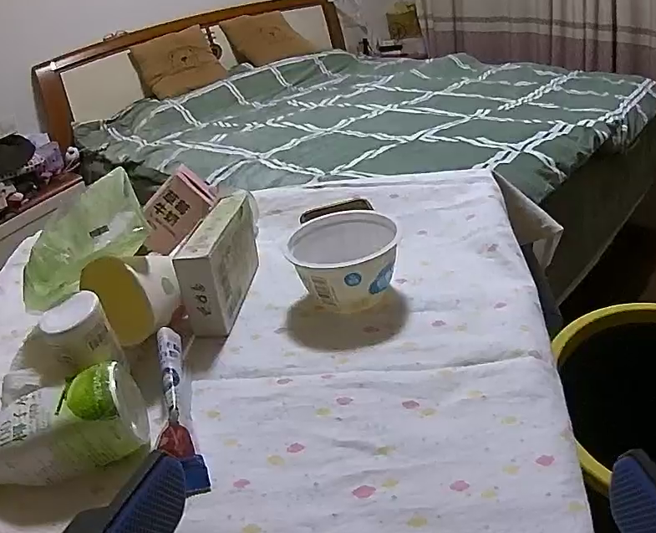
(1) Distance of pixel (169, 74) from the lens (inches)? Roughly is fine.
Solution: 95 inches or so.
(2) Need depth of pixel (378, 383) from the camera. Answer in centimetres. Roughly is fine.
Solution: Estimated at 33 centimetres.
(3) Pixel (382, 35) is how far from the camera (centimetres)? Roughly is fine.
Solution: Close to 359 centimetres.
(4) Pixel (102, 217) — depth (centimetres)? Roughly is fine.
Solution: Pixel (102, 217) sits about 35 centimetres away.
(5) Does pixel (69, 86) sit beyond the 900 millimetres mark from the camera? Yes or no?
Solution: yes
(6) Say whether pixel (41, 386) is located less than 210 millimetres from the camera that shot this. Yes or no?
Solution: no
